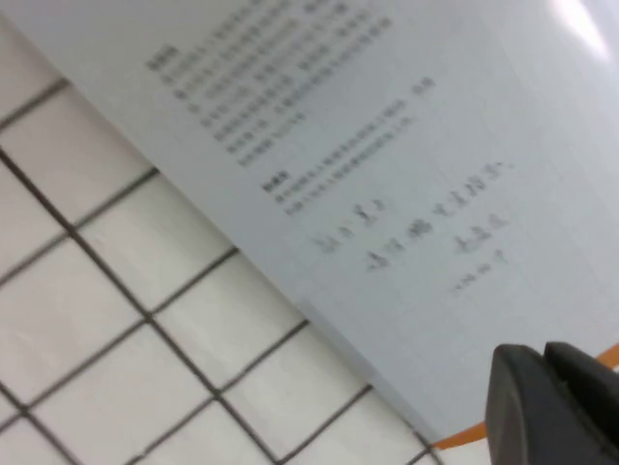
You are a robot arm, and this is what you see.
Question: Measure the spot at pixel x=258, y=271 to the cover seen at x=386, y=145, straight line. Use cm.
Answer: 7.4 cm

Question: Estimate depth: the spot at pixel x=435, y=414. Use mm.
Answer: 268 mm

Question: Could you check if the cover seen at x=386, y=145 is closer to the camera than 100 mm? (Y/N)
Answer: N

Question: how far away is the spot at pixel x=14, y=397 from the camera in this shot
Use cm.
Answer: 22.2 cm

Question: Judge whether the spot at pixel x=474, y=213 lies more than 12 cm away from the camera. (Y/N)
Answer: Y

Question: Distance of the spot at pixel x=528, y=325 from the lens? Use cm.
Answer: 27.0 cm

